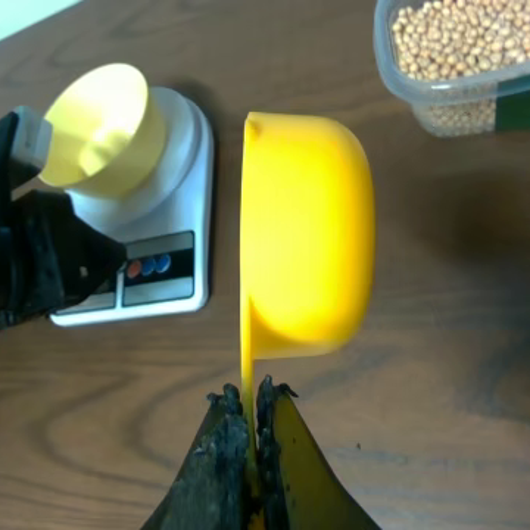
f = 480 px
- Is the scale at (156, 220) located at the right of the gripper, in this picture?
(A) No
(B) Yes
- A
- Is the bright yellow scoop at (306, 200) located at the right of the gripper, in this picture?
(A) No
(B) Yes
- B
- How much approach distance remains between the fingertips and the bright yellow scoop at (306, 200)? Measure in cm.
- 2.4 cm
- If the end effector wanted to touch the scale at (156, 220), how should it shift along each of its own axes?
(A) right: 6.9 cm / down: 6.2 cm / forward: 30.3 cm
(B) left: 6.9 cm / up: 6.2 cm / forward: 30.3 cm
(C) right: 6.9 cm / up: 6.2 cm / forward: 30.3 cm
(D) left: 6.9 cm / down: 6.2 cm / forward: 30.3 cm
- D
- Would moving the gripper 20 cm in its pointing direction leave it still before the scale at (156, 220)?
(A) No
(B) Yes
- B
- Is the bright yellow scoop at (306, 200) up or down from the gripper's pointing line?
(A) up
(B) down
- A
